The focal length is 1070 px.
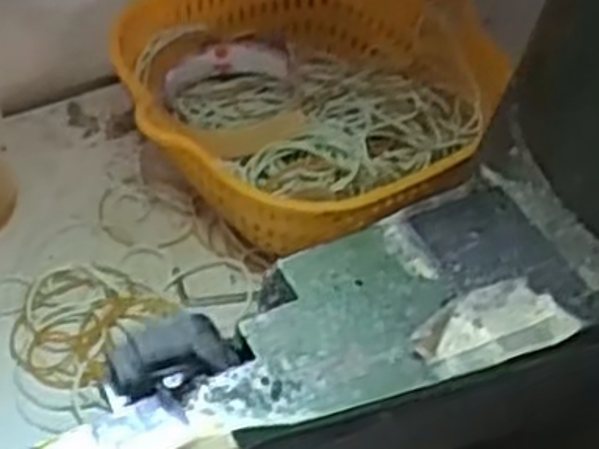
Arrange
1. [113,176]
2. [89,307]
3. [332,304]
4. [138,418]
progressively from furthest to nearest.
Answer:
1. [113,176]
2. [89,307]
3. [332,304]
4. [138,418]

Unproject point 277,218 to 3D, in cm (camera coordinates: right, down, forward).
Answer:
(-1.1, -0.3, 54.9)

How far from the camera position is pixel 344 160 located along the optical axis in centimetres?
57.3

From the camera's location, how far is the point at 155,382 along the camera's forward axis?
333mm

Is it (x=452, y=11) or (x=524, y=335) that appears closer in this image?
(x=524, y=335)

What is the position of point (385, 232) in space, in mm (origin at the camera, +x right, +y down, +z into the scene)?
(32, 3, 394)

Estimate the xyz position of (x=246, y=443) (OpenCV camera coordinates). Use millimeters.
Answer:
(-17, 69, 338)

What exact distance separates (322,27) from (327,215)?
7.61 inches

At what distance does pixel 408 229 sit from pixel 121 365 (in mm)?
124

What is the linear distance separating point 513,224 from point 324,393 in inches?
4.13

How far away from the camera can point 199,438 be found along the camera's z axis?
330mm

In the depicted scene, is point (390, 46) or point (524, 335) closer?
point (524, 335)

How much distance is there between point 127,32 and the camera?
1.984 ft

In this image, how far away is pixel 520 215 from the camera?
1.338 ft

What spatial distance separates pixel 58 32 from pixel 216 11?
0.10m

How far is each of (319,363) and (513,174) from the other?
0.395ft

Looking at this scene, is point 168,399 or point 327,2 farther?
point 327,2

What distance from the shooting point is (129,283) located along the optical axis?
573mm

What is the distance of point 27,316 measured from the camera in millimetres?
561

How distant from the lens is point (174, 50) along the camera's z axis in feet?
2.10

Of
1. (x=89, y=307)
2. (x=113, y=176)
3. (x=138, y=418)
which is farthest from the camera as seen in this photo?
(x=113, y=176)

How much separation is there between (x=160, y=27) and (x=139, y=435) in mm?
355

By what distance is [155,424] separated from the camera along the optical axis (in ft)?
1.08
